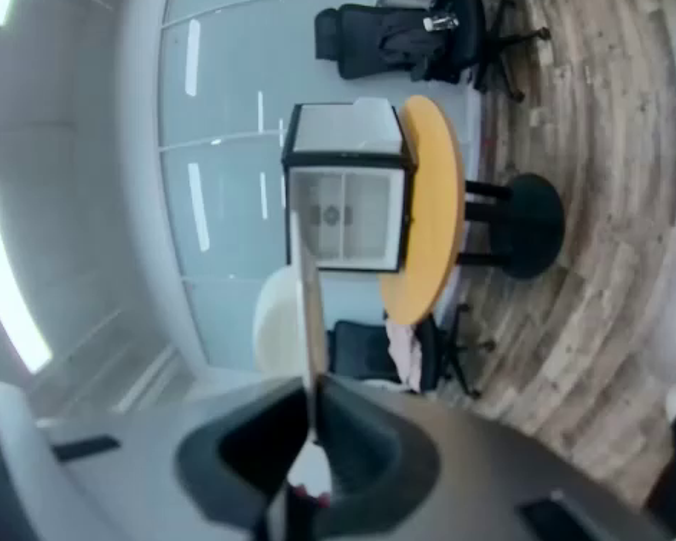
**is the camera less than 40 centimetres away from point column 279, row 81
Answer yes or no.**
no

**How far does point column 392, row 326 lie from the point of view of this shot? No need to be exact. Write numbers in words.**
one hundred fifty-three centimetres

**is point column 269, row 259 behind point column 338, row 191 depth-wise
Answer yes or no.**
yes

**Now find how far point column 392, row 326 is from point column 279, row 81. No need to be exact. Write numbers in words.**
one hundred eighty-one centimetres

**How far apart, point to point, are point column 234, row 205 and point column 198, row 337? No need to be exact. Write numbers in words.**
one hundred thirty-eight centimetres

